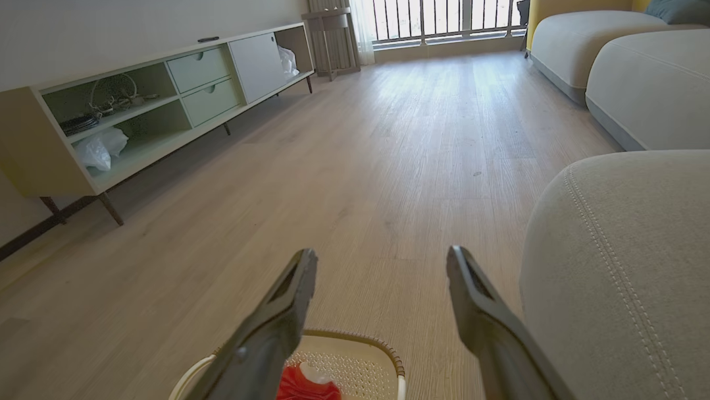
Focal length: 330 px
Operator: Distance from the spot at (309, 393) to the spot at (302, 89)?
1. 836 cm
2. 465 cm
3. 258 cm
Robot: 3
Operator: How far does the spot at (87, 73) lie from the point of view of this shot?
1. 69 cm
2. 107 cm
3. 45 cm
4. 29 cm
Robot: 2
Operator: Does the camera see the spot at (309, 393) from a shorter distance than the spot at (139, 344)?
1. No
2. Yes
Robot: 2
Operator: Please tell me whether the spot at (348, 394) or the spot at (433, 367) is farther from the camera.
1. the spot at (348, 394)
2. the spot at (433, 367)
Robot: 2
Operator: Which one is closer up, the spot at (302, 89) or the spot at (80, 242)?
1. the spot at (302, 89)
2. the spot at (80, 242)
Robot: 2
